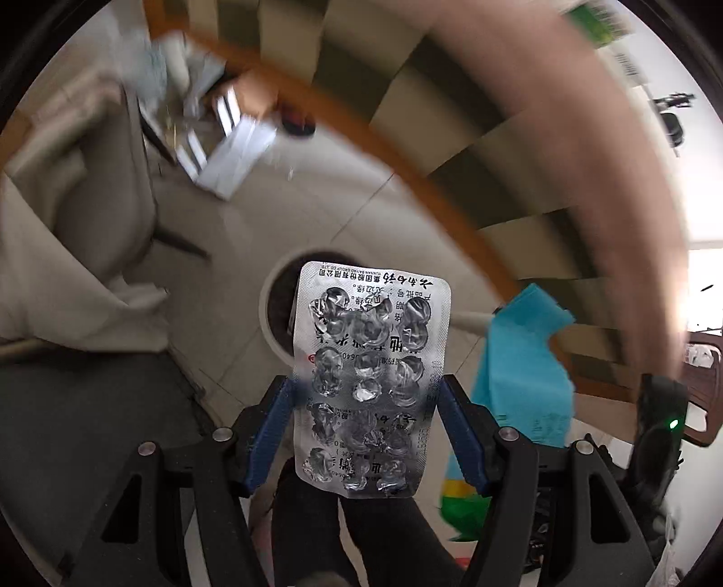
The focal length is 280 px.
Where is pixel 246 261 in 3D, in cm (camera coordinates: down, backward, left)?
(-12.1, -71.4, 32.2)

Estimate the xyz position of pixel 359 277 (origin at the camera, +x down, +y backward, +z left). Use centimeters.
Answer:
(-1.2, -12.3, 0.1)

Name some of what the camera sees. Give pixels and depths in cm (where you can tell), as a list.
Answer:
- grey chair (91, 190)
- round white-rimmed bin (276, 312): 53.9 cm

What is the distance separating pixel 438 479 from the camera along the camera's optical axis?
947 millimetres

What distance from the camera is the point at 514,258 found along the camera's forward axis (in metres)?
0.229

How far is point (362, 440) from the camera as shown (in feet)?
0.392

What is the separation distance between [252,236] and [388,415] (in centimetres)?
71.8

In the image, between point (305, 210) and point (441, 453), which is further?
point (441, 453)

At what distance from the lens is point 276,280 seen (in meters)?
0.529

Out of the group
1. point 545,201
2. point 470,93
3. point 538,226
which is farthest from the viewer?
point 538,226

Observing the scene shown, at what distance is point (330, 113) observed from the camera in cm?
21.4

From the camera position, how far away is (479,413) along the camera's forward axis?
0.281 feet

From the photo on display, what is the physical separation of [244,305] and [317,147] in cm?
52.5

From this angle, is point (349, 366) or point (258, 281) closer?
point (349, 366)

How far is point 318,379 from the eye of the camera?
0.401 ft

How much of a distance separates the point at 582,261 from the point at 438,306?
14.5 cm

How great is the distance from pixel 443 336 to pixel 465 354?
85.0 cm

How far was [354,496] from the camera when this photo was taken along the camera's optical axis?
0.121 m
